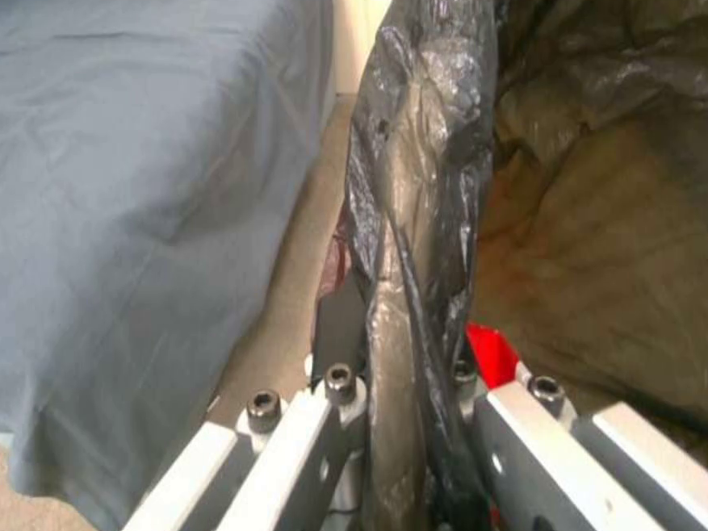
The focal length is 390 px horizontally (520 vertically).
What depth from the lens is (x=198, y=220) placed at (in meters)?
0.416

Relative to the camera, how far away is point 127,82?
0.484m

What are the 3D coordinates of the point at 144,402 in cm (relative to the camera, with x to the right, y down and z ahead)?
(-19.1, 9.4, 35.6)

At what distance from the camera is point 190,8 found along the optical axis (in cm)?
60.5

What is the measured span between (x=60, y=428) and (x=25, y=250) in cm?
12.5

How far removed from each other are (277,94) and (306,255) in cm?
23.8

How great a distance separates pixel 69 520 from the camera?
50.6cm

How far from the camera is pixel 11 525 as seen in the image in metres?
0.499

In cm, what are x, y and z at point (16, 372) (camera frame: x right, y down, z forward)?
(-23.7, 5.6, 27.0)

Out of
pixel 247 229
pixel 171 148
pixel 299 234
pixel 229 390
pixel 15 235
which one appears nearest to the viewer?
pixel 15 235

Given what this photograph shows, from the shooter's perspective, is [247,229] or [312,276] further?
[312,276]

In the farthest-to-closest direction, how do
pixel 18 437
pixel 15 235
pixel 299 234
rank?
pixel 299 234
pixel 15 235
pixel 18 437

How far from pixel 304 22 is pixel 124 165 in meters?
0.391

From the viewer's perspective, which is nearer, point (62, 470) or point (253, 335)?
point (62, 470)

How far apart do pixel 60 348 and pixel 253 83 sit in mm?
335

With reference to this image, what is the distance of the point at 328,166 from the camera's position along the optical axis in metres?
0.872

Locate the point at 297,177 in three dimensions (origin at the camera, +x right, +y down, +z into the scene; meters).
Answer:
(-0.091, -0.104, 0.634)

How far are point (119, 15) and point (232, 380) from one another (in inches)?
18.52

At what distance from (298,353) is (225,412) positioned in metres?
0.126

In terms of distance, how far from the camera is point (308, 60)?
0.682 meters

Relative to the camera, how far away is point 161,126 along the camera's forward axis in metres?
0.423

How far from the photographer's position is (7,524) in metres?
0.501

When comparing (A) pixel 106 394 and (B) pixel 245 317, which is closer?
(A) pixel 106 394
